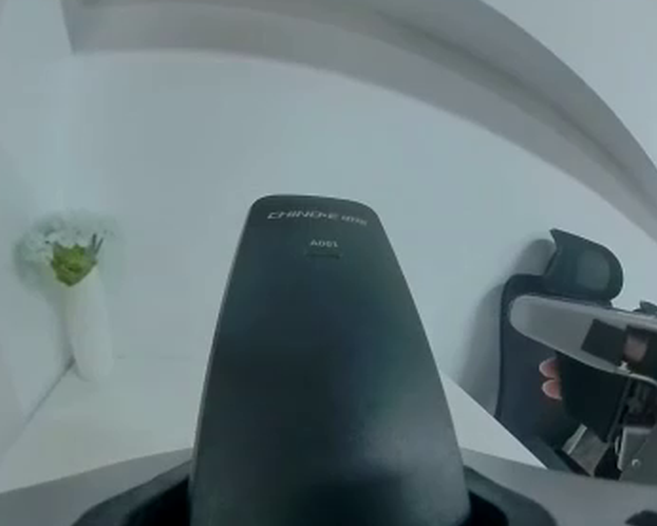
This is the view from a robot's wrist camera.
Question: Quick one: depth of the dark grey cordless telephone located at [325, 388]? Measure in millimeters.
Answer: The camera is 75 millimeters from the dark grey cordless telephone located at [325, 388].

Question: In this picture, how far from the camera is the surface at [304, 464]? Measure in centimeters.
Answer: The surface at [304, 464] sits about 6.1 centimeters away.

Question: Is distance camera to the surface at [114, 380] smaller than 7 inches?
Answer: no

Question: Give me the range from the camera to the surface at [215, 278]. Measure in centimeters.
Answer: The depth is 49.5 centimeters.

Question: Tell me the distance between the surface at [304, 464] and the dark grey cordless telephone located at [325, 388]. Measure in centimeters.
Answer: Roughly 2.1 centimeters.

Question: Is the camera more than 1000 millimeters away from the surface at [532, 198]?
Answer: no

